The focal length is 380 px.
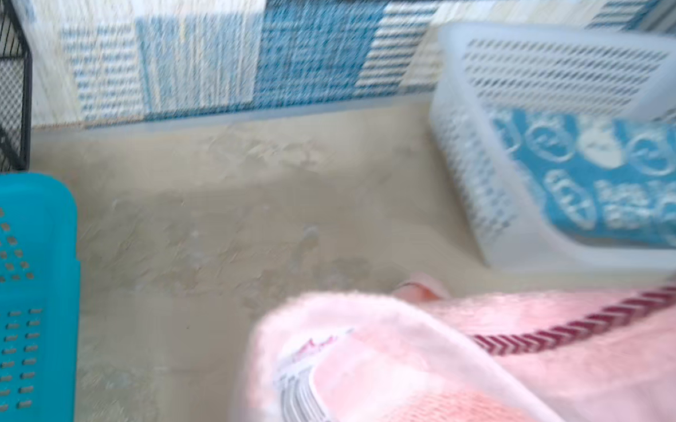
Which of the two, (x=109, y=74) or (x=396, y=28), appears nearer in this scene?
(x=109, y=74)

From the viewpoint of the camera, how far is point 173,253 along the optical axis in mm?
325

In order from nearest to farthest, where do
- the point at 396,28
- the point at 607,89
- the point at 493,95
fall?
1. the point at 396,28
2. the point at 493,95
3. the point at 607,89

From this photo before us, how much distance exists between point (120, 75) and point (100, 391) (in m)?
0.280

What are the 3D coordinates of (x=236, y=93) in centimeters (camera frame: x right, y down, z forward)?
(-12.3, -13.2, 44.2)

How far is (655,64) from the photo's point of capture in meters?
0.554

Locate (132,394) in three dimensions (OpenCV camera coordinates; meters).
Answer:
(-0.151, 0.127, 0.263)

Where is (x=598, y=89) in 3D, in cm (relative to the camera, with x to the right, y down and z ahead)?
(30.6, -14.2, 55.9)

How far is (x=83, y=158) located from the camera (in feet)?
1.114

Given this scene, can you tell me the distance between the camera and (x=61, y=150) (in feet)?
1.104

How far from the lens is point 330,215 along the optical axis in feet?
1.314

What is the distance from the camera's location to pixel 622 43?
0.520m

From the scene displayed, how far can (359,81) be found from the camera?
517mm

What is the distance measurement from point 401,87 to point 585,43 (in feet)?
0.637

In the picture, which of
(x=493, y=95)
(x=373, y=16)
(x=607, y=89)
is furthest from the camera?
(x=607, y=89)

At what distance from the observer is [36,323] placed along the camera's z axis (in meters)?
0.258

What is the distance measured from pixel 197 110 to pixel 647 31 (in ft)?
2.069

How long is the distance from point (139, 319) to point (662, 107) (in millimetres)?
648

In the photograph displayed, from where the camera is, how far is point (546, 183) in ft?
1.510

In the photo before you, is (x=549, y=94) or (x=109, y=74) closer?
(x=109, y=74)

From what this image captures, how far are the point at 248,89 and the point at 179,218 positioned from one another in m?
0.182

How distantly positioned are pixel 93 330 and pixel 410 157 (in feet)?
1.212

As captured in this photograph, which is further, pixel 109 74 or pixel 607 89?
pixel 607 89
